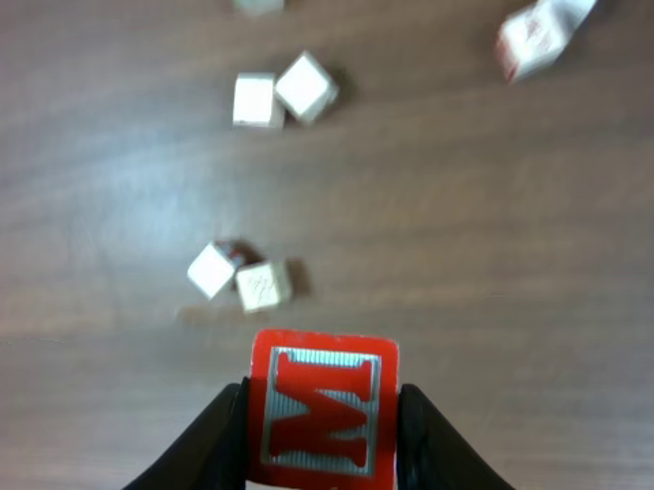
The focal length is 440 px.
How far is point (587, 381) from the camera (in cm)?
30.7
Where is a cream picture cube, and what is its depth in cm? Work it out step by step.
Position in the image: (307, 90)
Edges: (287, 71), (325, 108)
Size in the image = sqrt((325 - 287)^2 + (108 - 71)^2) = 53 px
Physical size ≈ 3.7 cm
Distance = focal length * physical size / size in the image = 440 * 3.7 / 53 = 30.7 cm
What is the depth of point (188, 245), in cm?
37.5
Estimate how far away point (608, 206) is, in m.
0.294
